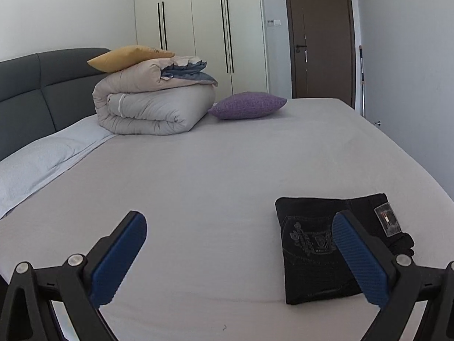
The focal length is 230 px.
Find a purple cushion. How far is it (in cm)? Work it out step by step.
Location: (248, 105)
Endpoints: (210, 107), (285, 103)
Apparent size = √((285 − 210)² + (107 − 103)²) = 75 px
Actual size ≈ 40.3 cm
Depth = focal length × actual size / apparent size = 230 × 40.3 / 75 = 123.6 cm
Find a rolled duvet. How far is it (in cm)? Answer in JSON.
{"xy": [154, 108], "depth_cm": 101.7}
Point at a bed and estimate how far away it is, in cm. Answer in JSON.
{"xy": [224, 171], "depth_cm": 70.8}
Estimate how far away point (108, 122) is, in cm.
113.7
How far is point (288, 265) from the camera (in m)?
0.332
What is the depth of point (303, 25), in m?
2.634
